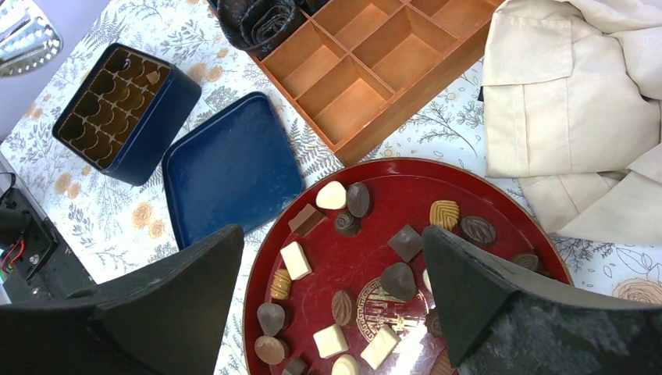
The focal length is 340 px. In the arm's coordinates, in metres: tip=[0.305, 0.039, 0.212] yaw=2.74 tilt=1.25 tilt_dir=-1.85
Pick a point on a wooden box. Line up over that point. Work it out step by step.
Wooden box: at (375, 54)
Going straight down, the gripper lands at: (401, 276)
Error right in the image ≈ -0.012 m
Error up in the image ≈ 0.261 m
Image right, in the arm's axes = (cos(yaw), sin(yaw)) = (cos(2.74), sin(2.74)) = (-0.920, 0.391)
Image up, in the arm's axes = (-sin(yaw), cos(yaw)) = (-0.391, -0.920)
Move = error right × image right + error up × image up = -0.012 × (-0.920, 0.391) + 0.261 × (-0.391, -0.920) = (-0.091, -0.245) m
Goal = tip + move = (0.305, 0.039) + (-0.091, -0.245) = (0.214, -0.206) m
Distance to move = √((-0.091)² + (-0.245)²) = 0.261 m
Lined up before the move (within 0.02 m)? 0.261 ≥ 0.02, so no
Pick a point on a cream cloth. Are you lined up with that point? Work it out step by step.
Cream cloth: at (573, 66)
Going straight down, the gripper lands at: (401, 276)
Error right in the image ≈ 0.165 m
Error up in the image ≈ 0.167 m
Image right, in the arm's axes = (cos(yaw), sin(yaw)) = (cos(2.74), sin(2.74)) = (-0.920, 0.391)
Image up, in the arm's axes = (-sin(yaw), cos(yaw)) = (-0.391, -0.920)
Move = error right × image right + error up × image up = 0.165 × (-0.920, 0.391) + 0.167 × (-0.391, -0.920) = (-0.217, -0.089) m
Goal = tip + move = (0.305, 0.039) + (-0.217, -0.089) = (0.088, -0.050) m
Distance to move = √((-0.217)² + (-0.089)²) = 0.235 m
Lined up (within 0.02 m)? 0.235 ≥ 0.02, so no
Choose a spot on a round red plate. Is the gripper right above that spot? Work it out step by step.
Round red plate: at (407, 183)
Going straight down, the gripper lands at: (401, 276)
Error right in the image ≈ 0.010 m
Error up in the image ≈ 0.097 m
Image right, in the arm's axes = (cos(yaw), sin(yaw)) = (cos(2.74), sin(2.74)) = (-0.920, 0.391)
Image up, in the arm's axes = (-sin(yaw), cos(yaw)) = (-0.391, -0.920)
Move = error right × image right + error up × image up = 0.010 × (-0.920, 0.391) + 0.097 × (-0.391, -0.920) = (-0.047, -0.085) m
Goal = tip + move = (0.305, 0.039) + (-0.047, -0.085) = (0.258, -0.046) m
Distance to move = √((-0.047)² + (-0.085)²) = 0.097 m
Lined up (within 0.02 m)? 0.097 ≥ 0.02, so no
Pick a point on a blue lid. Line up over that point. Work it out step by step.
Blue lid: at (233, 183)
Going straight down, the gripper lands at: (401, 276)
Error right in the image ≈ -0.213 m
Error up in the image ≈ 0.129 m
Image right, in the arm's axes = (cos(yaw), sin(yaw)) = (cos(2.74), sin(2.74)) = (-0.920, 0.391)
Image up, in the arm's axes = (-sin(yaw), cos(yaw)) = (-0.391, -0.920)
Move = error right × image right + error up × image up = -0.213 × (-0.920, 0.391) + 0.129 × (-0.391, -0.920) = (0.146, -0.202) m
Goal = tip + move = (0.305, 0.039) + (0.146, -0.202) = (0.451, -0.163) m
Distance to move = √(0.146² + (-0.202)²) = 0.249 m
Lined up before the move (within 0.02 m)? 0.249 ≥ 0.02, so no
